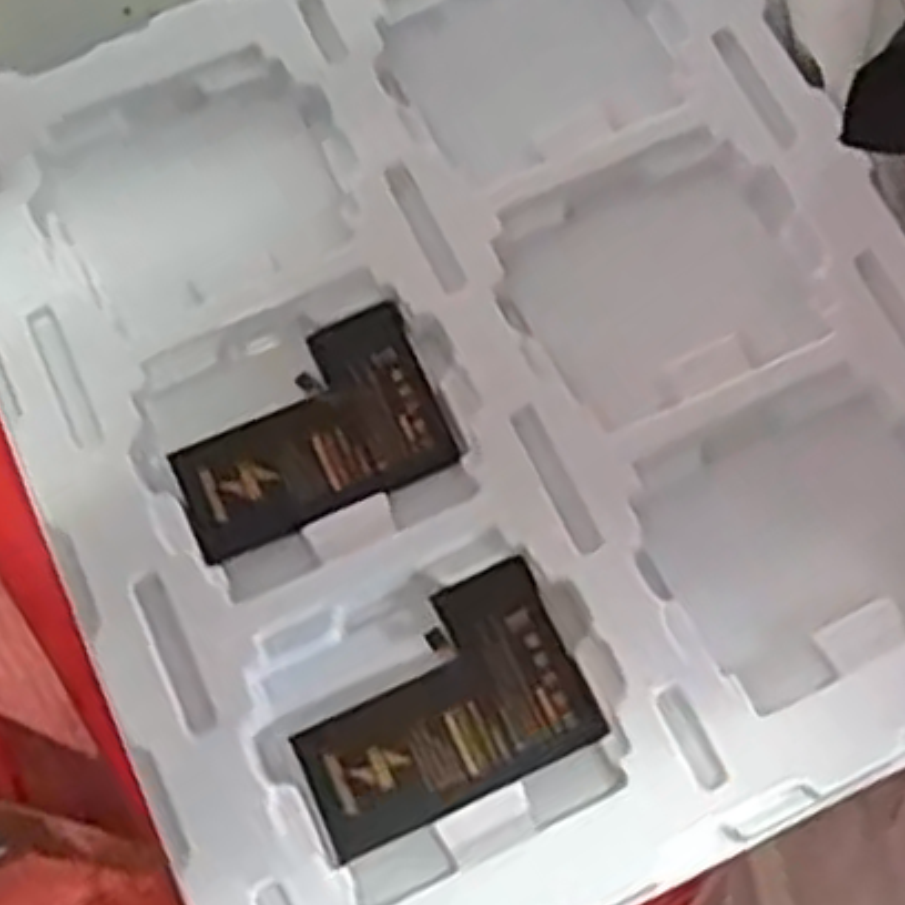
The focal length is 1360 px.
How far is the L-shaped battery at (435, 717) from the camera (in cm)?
38.4
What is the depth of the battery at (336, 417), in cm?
41.4
